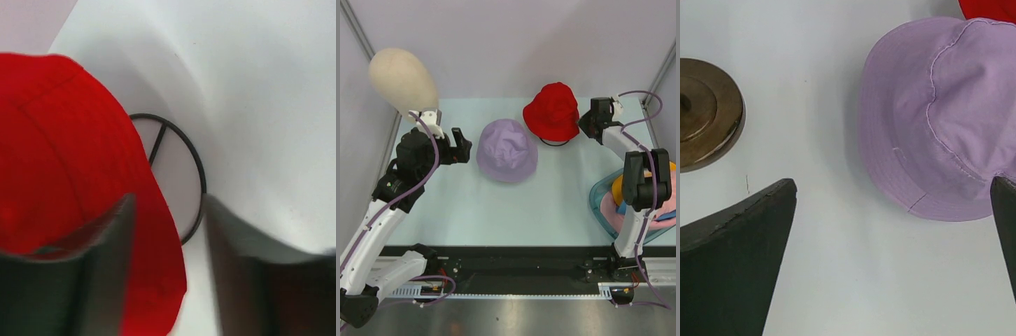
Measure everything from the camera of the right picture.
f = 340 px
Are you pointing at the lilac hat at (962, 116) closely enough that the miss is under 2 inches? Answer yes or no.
No.
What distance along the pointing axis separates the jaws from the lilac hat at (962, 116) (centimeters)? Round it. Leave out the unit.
10
